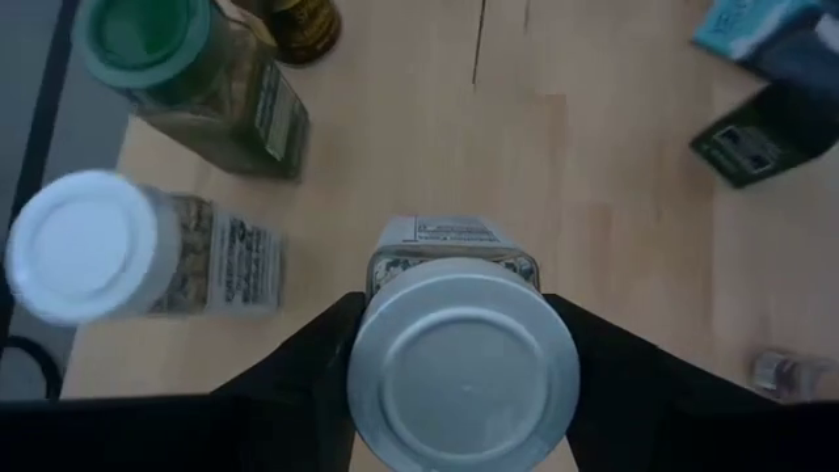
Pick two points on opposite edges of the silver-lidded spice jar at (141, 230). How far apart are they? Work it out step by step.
Physical span ≈ 3.7 cm
Opposite edges: (139, 185), (146, 312)
Span in pixels = √((146 - 139)² + (312 - 185)²) = 127 px
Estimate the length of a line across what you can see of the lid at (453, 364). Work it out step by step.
Physical span ≈ 4.2 cm
Opposite edges: (350, 363), (578, 366)
Span in pixels = √((578 - 350)² + (366 - 363)²) = 228 px
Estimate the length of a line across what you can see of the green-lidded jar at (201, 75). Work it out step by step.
Physical span ≈ 4.6 cm
Opposite edges: (159, 128), (242, 25)
Span in pixels = √((242 - 159)² + (128 - 25)²) = 132 px
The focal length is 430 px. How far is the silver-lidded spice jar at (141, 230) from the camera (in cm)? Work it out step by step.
Distance from the camera = focal length · physical span / span in pixels = 430 · 3.7 / 127 = 12.5 cm
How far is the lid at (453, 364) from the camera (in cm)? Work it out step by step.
Distance from the camera = focal length · physical span / span in pixels = 430 · 4.2 / 228 = 7.9 cm
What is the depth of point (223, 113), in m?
0.146
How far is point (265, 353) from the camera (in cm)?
21.1
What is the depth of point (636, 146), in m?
0.359
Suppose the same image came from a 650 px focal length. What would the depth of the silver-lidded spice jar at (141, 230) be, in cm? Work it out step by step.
Distance from the camera = focal length · physical span / span in pixels = 650 · 3.7 / 127 = 18.9 cm
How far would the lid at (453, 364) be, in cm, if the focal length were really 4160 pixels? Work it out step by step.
Distance from the camera = focal length · physical span / span in pixels = 4160 · 4.2 / 228 = 76.6 cm
